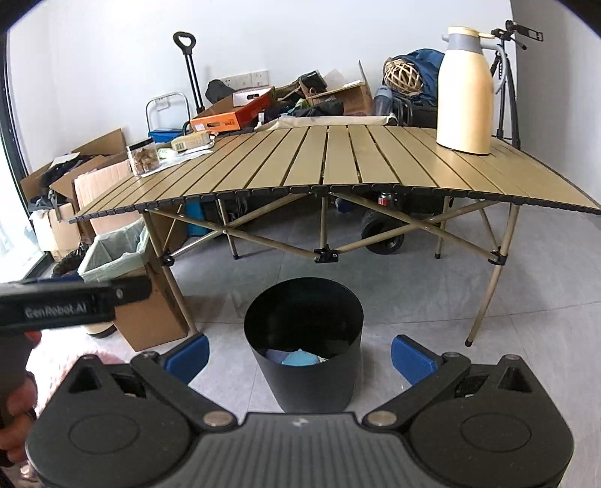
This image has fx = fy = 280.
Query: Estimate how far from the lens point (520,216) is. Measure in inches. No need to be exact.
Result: 48 in
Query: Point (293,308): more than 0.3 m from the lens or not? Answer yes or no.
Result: yes
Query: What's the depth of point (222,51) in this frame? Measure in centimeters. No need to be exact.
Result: 109 cm
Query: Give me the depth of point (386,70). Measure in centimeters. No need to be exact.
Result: 104 cm
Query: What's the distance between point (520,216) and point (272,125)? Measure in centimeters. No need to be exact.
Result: 143 cm
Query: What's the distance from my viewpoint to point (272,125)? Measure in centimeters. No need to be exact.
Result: 87 cm
